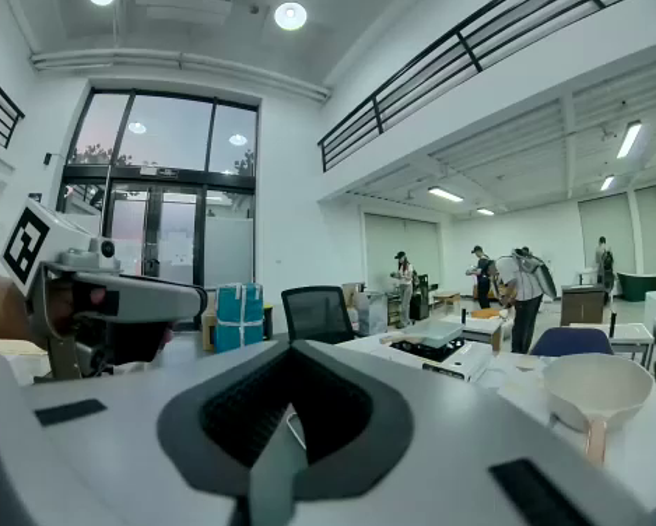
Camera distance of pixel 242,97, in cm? Maybe 315.4 centimeters.
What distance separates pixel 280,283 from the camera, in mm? About 3561 millimeters from the camera.
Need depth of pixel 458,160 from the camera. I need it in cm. Estimated at 278.6 centimeters.
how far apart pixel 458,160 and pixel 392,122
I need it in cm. Around 118.5 centimeters.
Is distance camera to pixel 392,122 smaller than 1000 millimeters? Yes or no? no
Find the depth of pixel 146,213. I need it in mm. Estimated at 2556 millimeters.
